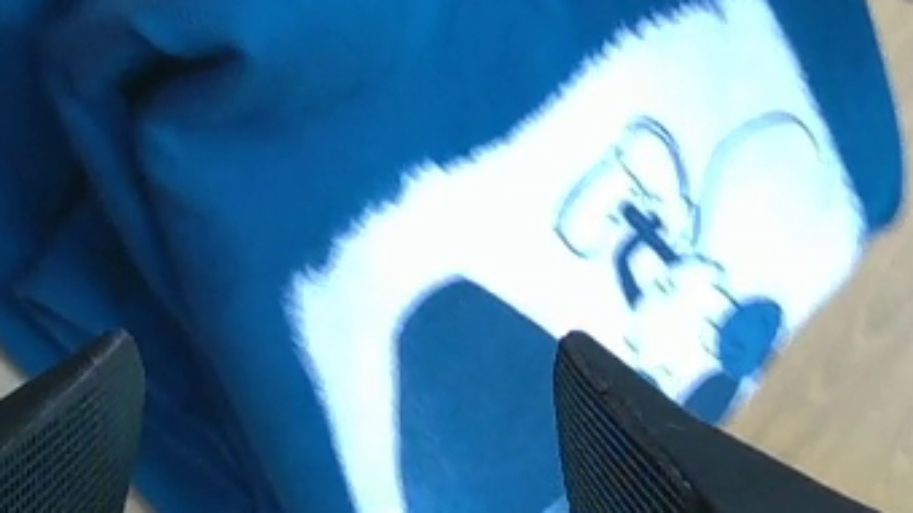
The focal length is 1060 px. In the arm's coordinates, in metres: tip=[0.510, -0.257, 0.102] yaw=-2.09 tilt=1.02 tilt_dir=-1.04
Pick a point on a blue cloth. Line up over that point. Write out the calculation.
Blue cloth: at (358, 33)
Going straight down, the gripper lands at: (219, 325)
Offset right in the image: about 0.025 m
Offset up in the image: about 0.050 m
Image right, in the arm's axes = (cos(yaw), sin(yaw)) = (cos(-2.09), sin(-2.09)) = (-0.496, -0.868)
Image up, in the arm's axes = (-sin(yaw), cos(yaw)) = (0.868, -0.496)
Move = offset right * image right + offset up * image up = 0.025 * (-0.496, -0.868) + 0.050 * (0.868, -0.496) = (0.031, -0.046) m
Target = tip + move = (0.510, -0.257) + (0.031, -0.046) = (0.541, -0.303) m
Distance to move = sqrt(0.031^2 + (-0.046)^2) = 0.055 m
Lined up before moving (within 0.02 m)? 0.055 >= 0.02, so no
